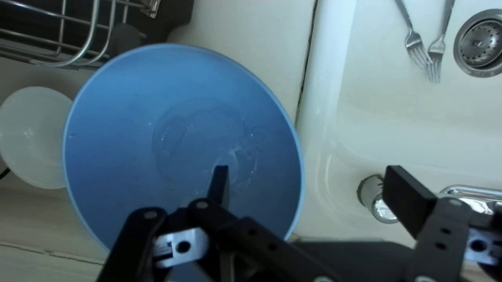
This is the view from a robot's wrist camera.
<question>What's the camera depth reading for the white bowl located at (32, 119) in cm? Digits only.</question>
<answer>39.4</answer>
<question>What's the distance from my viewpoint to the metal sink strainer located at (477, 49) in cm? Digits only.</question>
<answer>51.3</answer>
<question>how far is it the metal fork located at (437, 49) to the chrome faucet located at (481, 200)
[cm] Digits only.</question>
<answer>28.3</answer>
